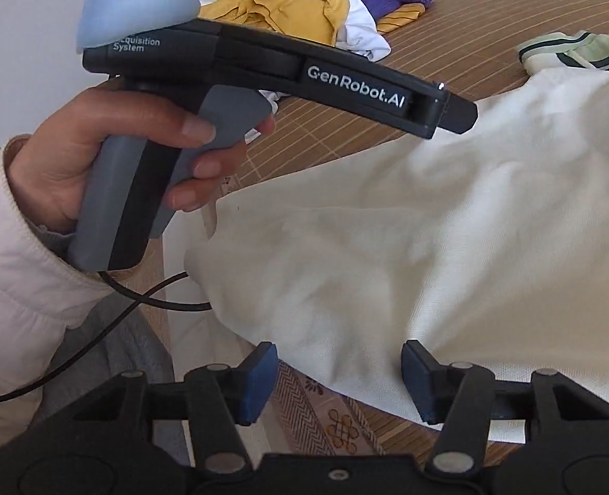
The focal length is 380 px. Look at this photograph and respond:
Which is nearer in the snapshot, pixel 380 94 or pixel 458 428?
pixel 458 428

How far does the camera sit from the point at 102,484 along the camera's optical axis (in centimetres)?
4.6

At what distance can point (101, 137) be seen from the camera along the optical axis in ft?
0.468

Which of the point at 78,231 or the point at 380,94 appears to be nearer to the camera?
the point at 380,94

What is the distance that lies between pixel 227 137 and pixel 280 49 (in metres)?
0.052

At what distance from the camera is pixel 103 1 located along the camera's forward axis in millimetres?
108

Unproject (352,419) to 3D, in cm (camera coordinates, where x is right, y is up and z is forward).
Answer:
(2.1, -8.0, 16.7)

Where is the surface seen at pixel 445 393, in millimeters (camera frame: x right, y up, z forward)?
(38, -40, 96)

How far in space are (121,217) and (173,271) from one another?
15.5cm

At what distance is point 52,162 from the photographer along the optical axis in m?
0.146

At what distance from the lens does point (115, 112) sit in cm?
13.5

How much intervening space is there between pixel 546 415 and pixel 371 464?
40 mm

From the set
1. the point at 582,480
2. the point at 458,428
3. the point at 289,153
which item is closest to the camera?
the point at 582,480

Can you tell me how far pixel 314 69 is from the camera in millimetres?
130

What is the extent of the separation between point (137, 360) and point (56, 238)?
11.6 cm

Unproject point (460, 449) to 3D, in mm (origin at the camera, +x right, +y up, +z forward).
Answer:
(26, -35, 57)

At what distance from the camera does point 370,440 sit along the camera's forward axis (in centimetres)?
15.5

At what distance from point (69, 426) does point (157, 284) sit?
0.243 metres

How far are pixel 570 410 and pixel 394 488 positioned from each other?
0.052 metres

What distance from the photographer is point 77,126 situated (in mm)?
137

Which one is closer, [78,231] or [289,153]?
[78,231]

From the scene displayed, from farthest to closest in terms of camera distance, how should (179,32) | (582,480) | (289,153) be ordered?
(289,153) → (179,32) → (582,480)

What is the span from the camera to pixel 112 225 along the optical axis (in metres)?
0.160
